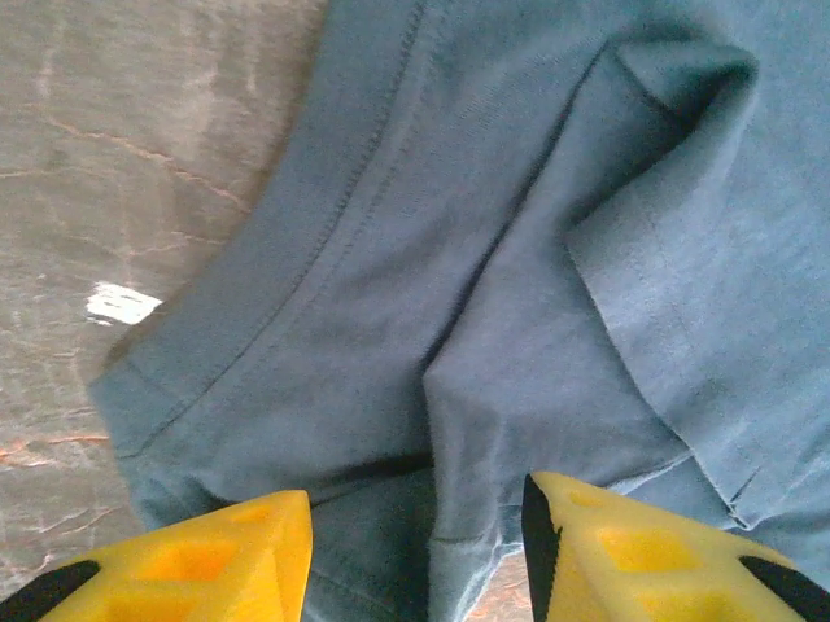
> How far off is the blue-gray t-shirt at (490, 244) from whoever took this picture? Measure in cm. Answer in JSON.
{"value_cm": 13.5}
